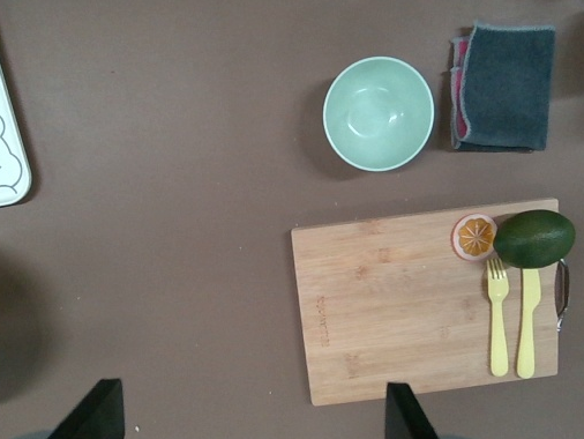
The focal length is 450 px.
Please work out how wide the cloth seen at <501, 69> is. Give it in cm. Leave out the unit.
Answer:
11.5
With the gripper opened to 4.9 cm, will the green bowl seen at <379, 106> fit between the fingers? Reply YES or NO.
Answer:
NO.
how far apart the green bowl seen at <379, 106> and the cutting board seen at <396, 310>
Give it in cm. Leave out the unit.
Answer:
25.0
